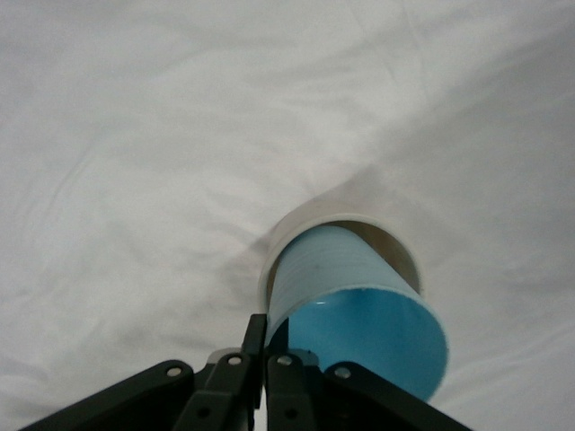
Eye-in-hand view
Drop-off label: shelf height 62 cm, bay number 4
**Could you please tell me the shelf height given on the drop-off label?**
The shelf height on the label is 62 cm.

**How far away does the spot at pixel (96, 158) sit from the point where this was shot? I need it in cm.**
About 25.1 cm from the camera.

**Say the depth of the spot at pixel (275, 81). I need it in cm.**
24.4 cm from the camera.

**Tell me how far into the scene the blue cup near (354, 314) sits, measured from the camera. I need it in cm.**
20.4 cm or so.

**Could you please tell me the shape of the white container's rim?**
Round

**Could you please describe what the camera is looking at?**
A black gripper is holding the rim of a light blue cup, which is tilted over or into a white, round container. Both are on a wrinkled white surface that looks like fabric, with a soft shadow falling towards the right.

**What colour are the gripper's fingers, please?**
Black

